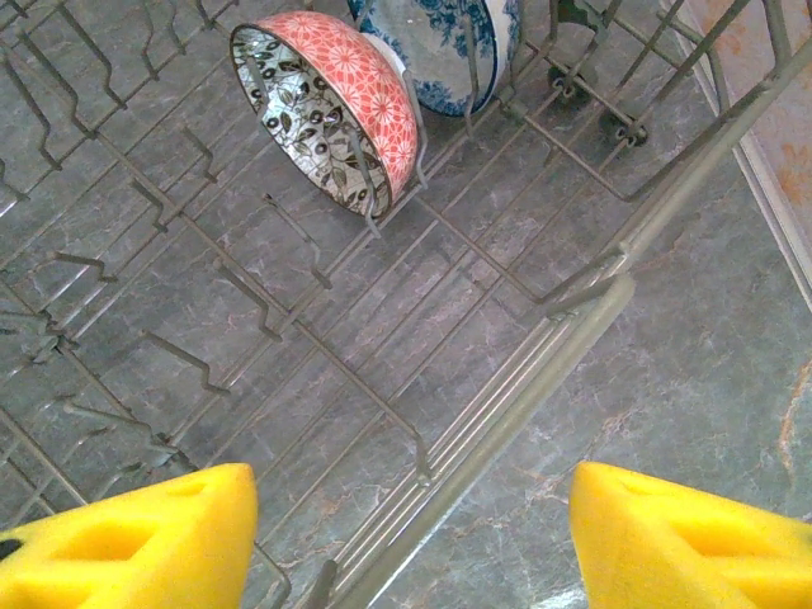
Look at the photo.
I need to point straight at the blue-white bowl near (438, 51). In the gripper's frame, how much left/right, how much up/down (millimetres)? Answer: right by 17 mm, up by 78 mm
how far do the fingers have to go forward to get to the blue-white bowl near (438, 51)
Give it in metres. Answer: 0.294 m
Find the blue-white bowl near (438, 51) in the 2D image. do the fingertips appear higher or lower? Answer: lower
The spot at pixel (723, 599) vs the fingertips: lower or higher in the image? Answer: lower
